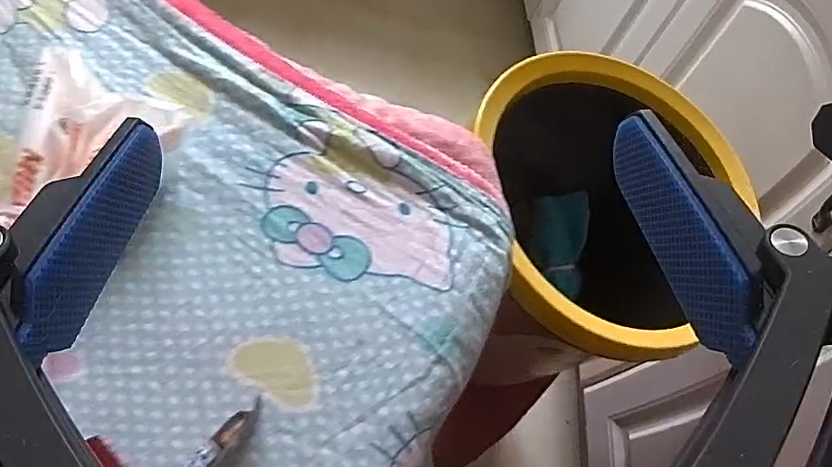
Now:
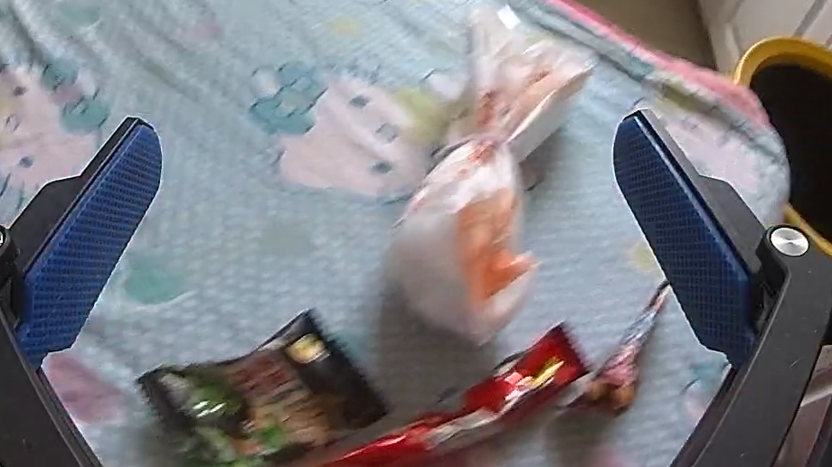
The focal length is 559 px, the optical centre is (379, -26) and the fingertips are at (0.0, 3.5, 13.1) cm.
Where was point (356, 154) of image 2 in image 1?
out of view
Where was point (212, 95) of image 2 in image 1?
out of view
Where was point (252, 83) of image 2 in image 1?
out of view
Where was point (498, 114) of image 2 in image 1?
[37, 183]
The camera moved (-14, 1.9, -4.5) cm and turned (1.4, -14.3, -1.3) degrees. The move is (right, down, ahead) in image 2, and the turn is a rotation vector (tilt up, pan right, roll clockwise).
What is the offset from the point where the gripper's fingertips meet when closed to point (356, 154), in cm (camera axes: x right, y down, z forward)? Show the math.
Match in image 1: out of view, so can't triangulate
Depth by eye ≈ 25.8 cm
Right of the camera ≈ -1.1 cm
Down from the camera ≈ 8.6 cm
From the fingertips = (right, down, depth) - fingertips = (-1.1, 8.6, 25.8) - (0.0, 3.5, 13.1) = (-1.1, 5.1, 12.7) cm
Would the fingertips close on that exact spot? no
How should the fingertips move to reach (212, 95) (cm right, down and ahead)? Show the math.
Match in image 1: out of view, so can't triangulate
Depth by eye ≈ 26.9 cm
Right of the camera ≈ -8.5 cm
Down from the camera ≈ 6.1 cm
From the fingertips = (right, down, depth) - fingertips = (-8.5, 6.1, 26.9) - (0.0, 3.5, 13.1) = (-8.5, 2.6, 13.8) cm
Would the fingertips close on that exact spot? no
